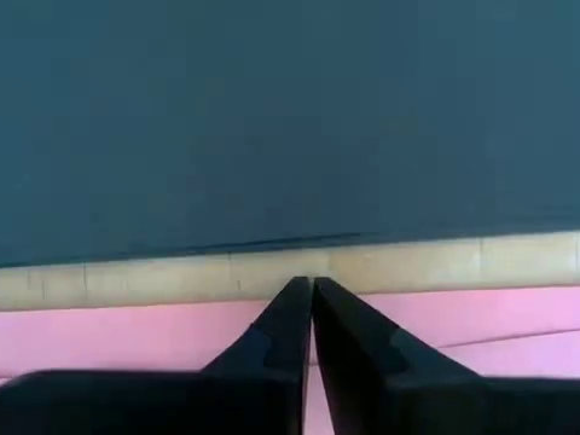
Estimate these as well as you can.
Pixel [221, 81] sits 10.4 centimetres from the camera.
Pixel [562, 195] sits 11.2 centimetres from the camera.
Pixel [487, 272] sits 11.3 centimetres from the camera.
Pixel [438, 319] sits 11.1 centimetres from the camera.
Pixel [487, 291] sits 11.2 centimetres from the camera.
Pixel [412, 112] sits 10.8 centimetres from the camera.
